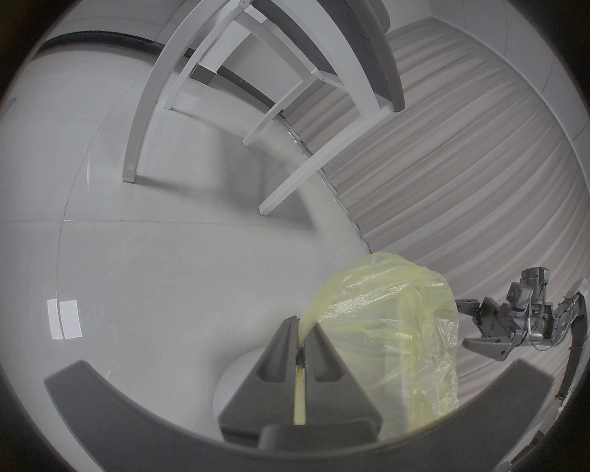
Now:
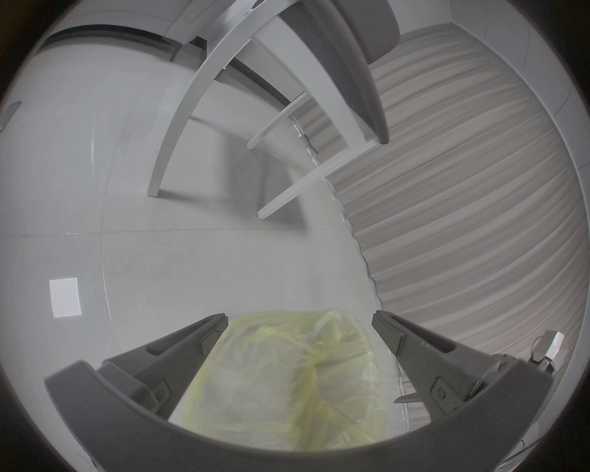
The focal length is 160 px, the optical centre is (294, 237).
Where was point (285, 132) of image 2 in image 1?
[281, 137]
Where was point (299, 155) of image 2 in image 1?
[297, 158]
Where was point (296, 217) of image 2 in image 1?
[302, 215]
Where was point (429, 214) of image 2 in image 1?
[438, 207]
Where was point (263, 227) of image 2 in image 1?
[266, 225]
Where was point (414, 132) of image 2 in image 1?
[411, 126]
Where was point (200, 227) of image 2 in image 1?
[186, 220]
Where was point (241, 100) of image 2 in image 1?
[235, 104]
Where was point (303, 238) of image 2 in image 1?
[312, 238]
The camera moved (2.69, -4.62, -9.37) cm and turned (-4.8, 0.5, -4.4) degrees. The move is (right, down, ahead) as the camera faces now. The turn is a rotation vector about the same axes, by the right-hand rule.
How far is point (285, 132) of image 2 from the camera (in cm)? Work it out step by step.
Match in image 1: (281, 137)
Lens distortion: too large to triangulate
Depth by eye: about 118.2 cm
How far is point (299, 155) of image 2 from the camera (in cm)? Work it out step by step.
Match in image 1: (297, 158)
Lens distortion: small
With the camera's turn undone = (297, 158) rotated by (4.8, -0.5, 4.4) degrees = (303, 141)
Disparity in y = 141 - 155 = -14 px
Pixels from centre = 141 - 237 = -96 px
Depth = (focal length * move down - pixels from centre * move ahead) / disparity = (160 * (-4.62) - (-96) * (-9.37)) / (-14) = (-739.2 - 899.52) / (-14) = -1638.72 / (-14) = 117.1 cm
